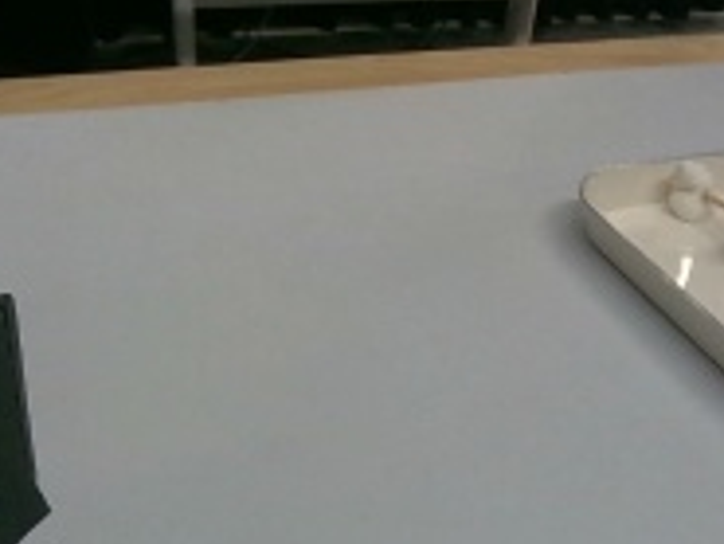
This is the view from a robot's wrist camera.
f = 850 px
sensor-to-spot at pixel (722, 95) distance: 47.7 cm
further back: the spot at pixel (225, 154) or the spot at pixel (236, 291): The spot at pixel (225, 154)
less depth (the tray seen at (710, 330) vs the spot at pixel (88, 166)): The tray seen at (710, 330)
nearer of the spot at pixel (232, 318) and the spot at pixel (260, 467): The spot at pixel (260, 467)
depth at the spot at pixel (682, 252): 33.2 cm
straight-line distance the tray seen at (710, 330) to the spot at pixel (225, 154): 21.6 cm
